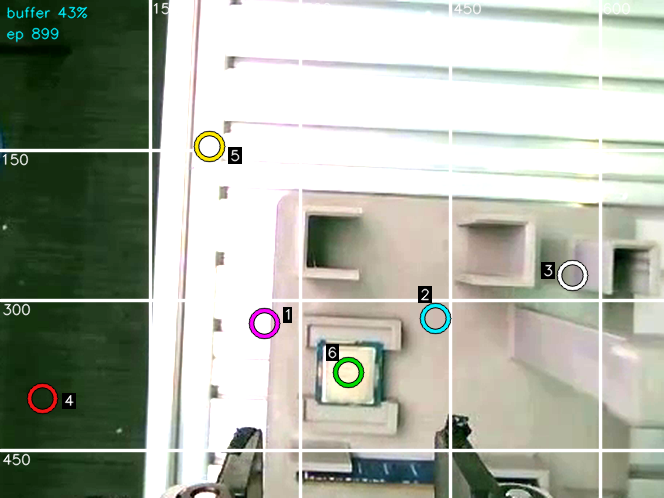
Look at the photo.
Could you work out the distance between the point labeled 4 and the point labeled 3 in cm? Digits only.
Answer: 116.0
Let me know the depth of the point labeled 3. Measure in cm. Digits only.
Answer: 34.7
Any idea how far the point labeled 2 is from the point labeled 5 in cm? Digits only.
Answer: 17.0
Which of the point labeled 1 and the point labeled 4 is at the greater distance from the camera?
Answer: point labeled 4
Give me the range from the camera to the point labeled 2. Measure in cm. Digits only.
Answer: 34.7
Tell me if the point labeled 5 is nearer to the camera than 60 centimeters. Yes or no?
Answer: yes
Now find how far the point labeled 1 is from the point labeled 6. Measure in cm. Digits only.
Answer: 5.8
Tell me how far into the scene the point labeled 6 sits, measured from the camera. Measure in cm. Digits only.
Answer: 33.1
